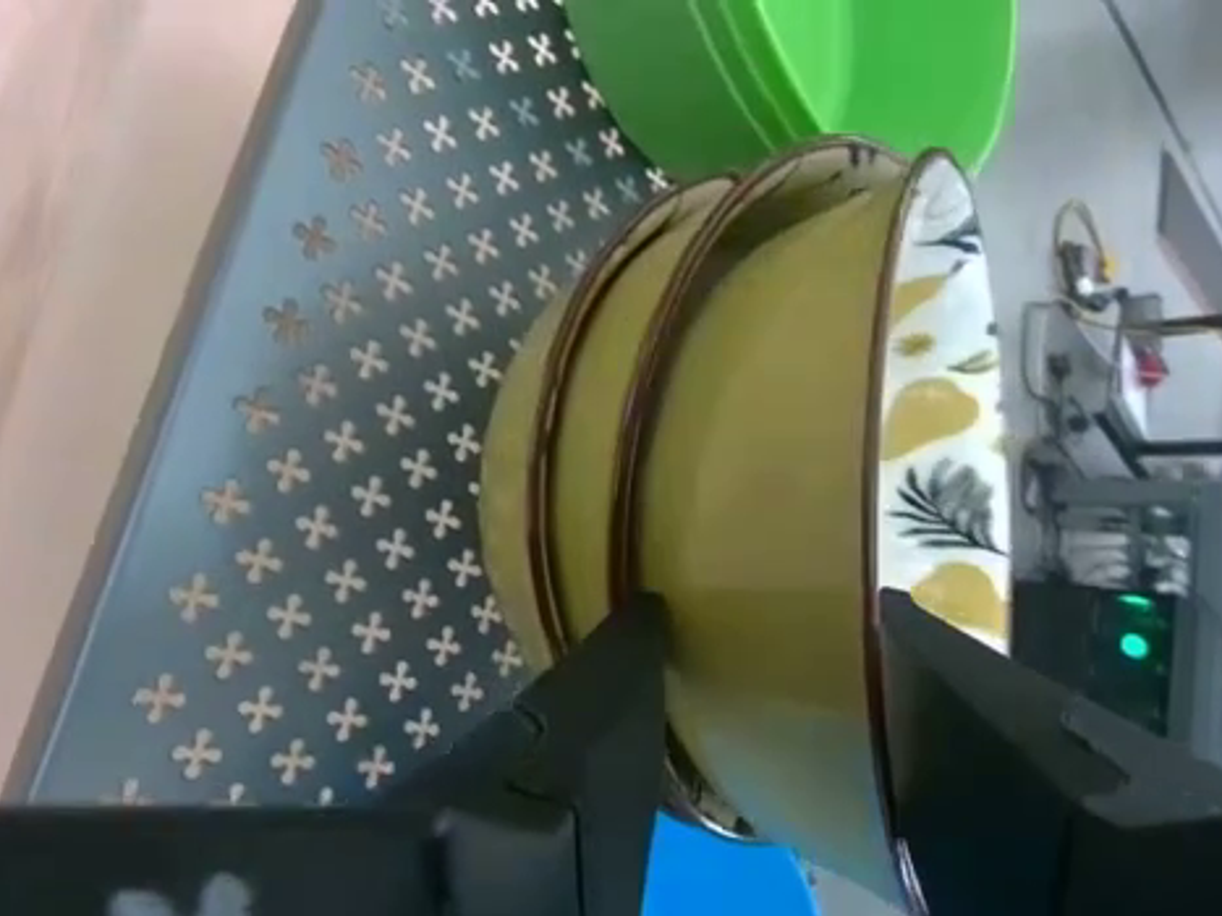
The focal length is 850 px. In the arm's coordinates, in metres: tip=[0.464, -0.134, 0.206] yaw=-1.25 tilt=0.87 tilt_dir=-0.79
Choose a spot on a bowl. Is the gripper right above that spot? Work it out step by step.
Bowl: at (812, 461)
Spot straight below the gripper: (435, 568)
Error right in the image ~ -0.010 m (measured parallel to the ground, though from here the point appears right of the landing spot)
Error up in the image ~ 0.020 m
Image right, in the arm's axes = (cos(yaw), sin(yaw)) = (cos(-1.25), sin(-1.25)) = (0.315, -0.949)
Image up, in the arm's axes = (-sin(yaw), cos(yaw)) = (0.949, 0.315)
Move = error right * image right + error up * image up = -0.010 * (0.315, -0.949) + 0.020 * (0.949, 0.315) = (0.016, 0.016) m
Goal = tip + move = (0.464, -0.134) + (0.016, 0.016) = (0.480, -0.118) m
Distance to move = sqrt(0.016**2 + 0.016**2) = 0.023 m
Lined up (within 0.02 m)? 0.023 >= 0.02, so no
